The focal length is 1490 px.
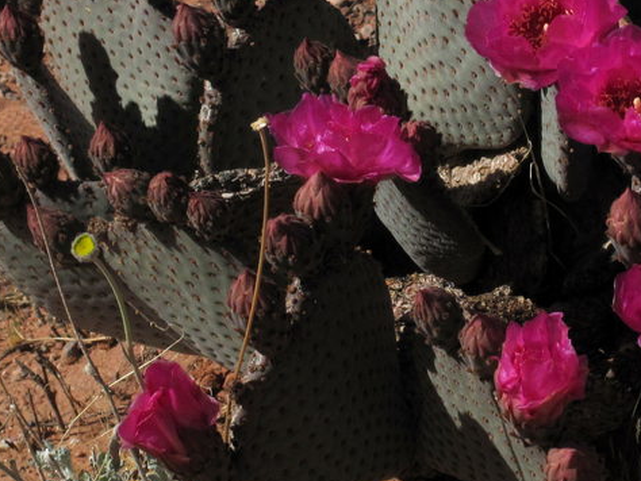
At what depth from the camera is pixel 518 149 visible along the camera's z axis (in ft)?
9.36

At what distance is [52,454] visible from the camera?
2815 millimetres

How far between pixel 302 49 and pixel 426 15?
29 cm

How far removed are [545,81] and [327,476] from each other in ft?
2.55

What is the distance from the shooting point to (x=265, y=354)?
243 centimetres

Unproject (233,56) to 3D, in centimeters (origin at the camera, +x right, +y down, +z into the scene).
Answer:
(-17, -35, 287)

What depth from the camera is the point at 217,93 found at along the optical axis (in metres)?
2.85

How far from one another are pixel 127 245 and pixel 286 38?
0.56 metres

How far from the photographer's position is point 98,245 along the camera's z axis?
2.70 m

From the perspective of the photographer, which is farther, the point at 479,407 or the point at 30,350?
the point at 30,350

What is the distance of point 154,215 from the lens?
2.58 metres

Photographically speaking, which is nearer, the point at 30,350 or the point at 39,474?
the point at 39,474

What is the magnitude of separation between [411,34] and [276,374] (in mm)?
818

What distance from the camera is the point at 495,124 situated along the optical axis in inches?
111

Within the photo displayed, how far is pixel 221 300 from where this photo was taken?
105 inches

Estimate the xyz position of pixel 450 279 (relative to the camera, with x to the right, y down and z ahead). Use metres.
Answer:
(0.26, 0.08, 2.95)

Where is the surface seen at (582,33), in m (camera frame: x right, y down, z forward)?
(0.42, -0.34, 2.39)

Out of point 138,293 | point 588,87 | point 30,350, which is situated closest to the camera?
point 588,87

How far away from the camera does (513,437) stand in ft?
8.06

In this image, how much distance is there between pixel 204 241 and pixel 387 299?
0.34m

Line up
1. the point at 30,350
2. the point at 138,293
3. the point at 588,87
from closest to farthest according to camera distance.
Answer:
the point at 588,87
the point at 138,293
the point at 30,350

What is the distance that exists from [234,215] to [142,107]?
21.5 inches

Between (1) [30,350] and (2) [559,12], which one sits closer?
(2) [559,12]
